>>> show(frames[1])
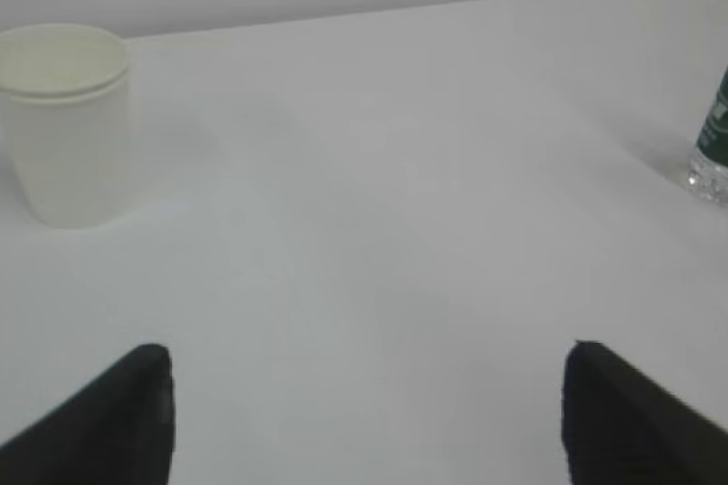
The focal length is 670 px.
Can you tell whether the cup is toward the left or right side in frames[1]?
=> left
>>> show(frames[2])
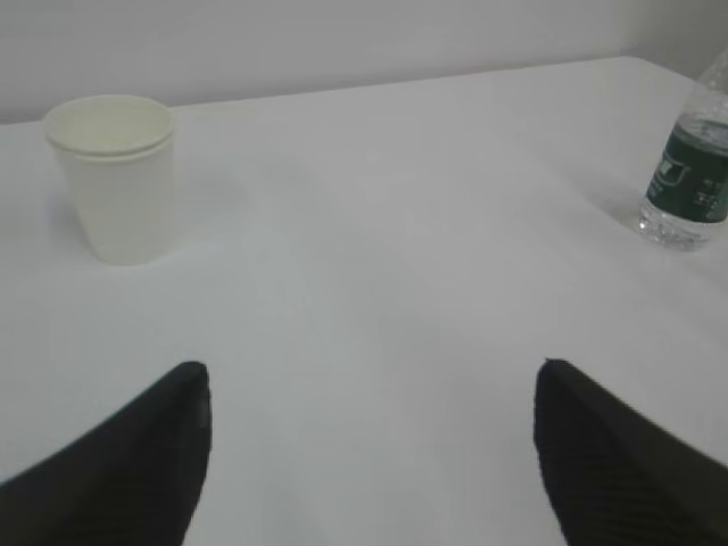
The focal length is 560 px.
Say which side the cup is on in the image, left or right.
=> left
